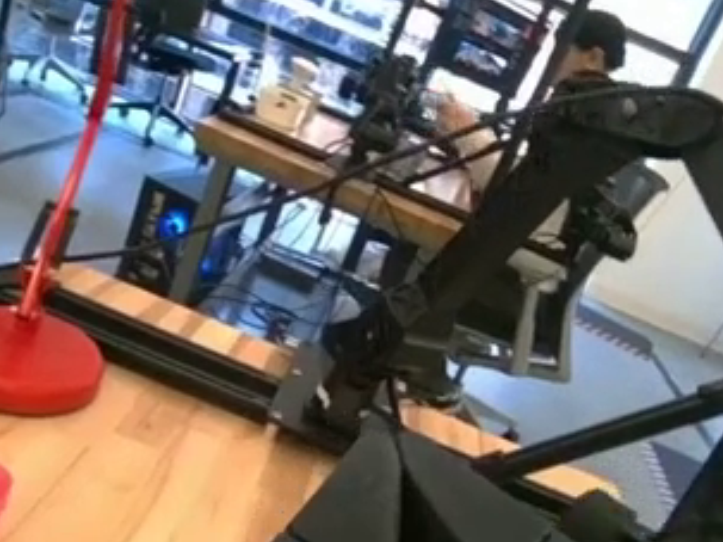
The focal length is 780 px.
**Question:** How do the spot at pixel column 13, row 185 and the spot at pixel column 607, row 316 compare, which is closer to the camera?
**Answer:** The spot at pixel column 13, row 185 is in front.

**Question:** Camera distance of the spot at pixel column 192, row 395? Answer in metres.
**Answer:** The spot at pixel column 192, row 395 sits about 0.8 m away.

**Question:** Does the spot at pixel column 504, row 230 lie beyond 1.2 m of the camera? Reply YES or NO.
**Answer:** NO.

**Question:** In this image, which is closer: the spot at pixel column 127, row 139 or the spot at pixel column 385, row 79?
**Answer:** The spot at pixel column 385, row 79 is nearer the lens.

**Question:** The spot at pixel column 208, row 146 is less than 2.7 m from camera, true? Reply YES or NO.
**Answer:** YES.

